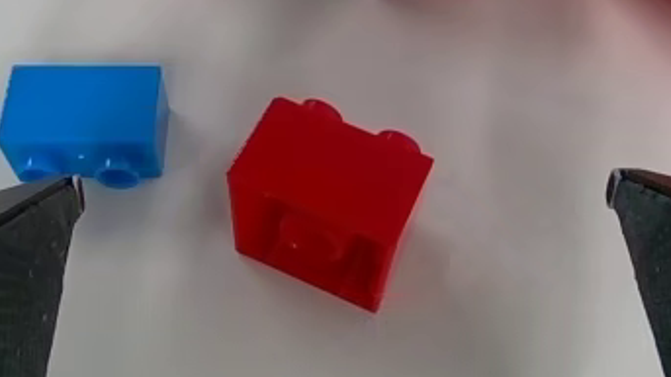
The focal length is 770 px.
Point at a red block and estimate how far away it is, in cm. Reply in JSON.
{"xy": [321, 190], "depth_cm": 13.7}
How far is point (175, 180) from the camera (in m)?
0.172
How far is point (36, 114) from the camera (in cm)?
15.4
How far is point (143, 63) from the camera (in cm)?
18.8
